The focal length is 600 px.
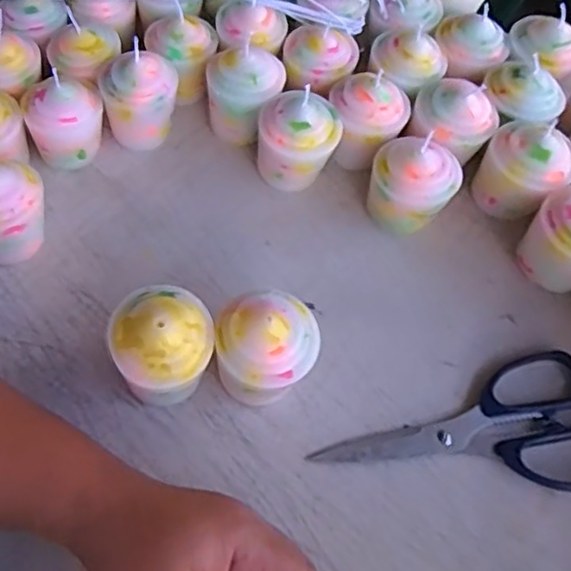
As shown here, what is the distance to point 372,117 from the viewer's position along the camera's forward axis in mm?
426

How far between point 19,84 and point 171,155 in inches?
5.03

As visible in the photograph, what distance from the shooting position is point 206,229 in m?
0.438

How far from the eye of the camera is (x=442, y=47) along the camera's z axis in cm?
47.2

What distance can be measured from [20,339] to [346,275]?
0.748 feet

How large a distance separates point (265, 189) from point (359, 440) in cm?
18.6

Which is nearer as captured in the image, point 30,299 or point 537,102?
point 30,299

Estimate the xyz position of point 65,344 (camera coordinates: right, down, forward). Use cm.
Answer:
(-14.4, 3.6, 38.3)

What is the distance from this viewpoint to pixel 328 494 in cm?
37.6

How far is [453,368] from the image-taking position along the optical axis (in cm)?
42.3

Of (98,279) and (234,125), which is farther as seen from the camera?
(234,125)

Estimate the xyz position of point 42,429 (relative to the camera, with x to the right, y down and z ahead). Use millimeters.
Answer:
(-125, 71, 308)

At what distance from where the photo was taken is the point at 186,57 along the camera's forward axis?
0.433 metres

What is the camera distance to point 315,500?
37.4 cm

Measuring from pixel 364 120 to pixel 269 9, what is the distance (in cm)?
12.4

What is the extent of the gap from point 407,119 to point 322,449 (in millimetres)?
234

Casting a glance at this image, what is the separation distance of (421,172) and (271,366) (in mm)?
167

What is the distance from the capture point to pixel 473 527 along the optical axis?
0.386 metres

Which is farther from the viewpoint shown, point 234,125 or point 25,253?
point 234,125

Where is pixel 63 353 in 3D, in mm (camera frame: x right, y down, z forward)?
(-143, 41, 381)

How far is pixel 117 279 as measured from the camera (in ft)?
1.338
